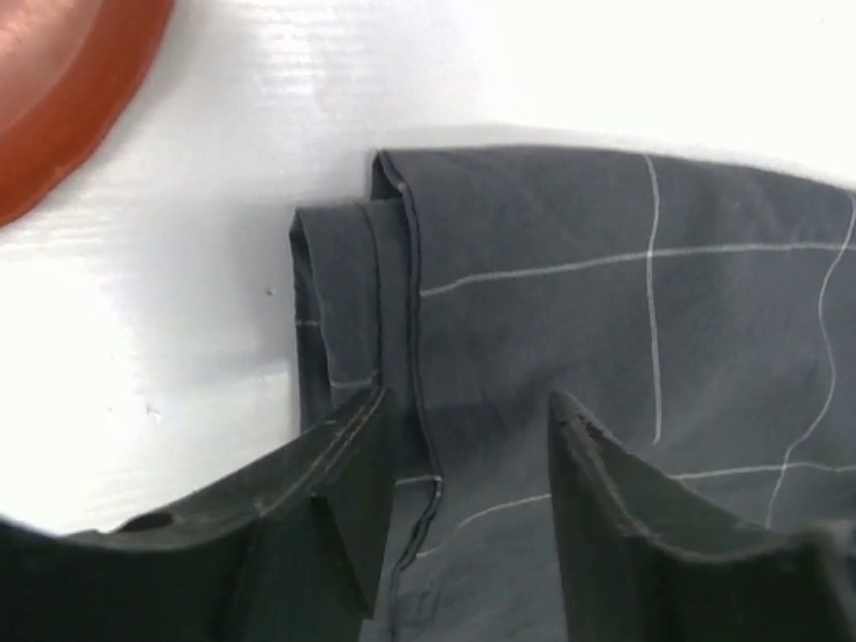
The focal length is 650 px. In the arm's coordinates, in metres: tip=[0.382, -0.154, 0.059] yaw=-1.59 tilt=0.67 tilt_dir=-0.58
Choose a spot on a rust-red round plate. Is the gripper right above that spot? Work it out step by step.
Rust-red round plate: at (30, 43)
Going straight down, the gripper lands at: (431, 354)
Gap right in the image ≈ -0.081 m
Gap up in the image ≈ 0.076 m
Image right, in the arm's axes = (cos(yaw), sin(yaw)) = (cos(-1.59), sin(-1.59)) = (-0.019, -1.000)
Image up, in the arm's axes = (-sin(yaw), cos(yaw)) = (1.000, -0.019)
Move = gap right × image right + gap up × image up = -0.081 × (-0.019, -1.000) + 0.076 × (1.000, -0.019) = (0.078, 0.080) m
New position = tip + move = (0.382, -0.154) + (0.078, 0.080) = (0.460, -0.074) m
Length of the move = √(0.078² + 0.080²) = 0.112 m
Lined up (within 0.02 m)? 0.112 ≥ 0.02, so no
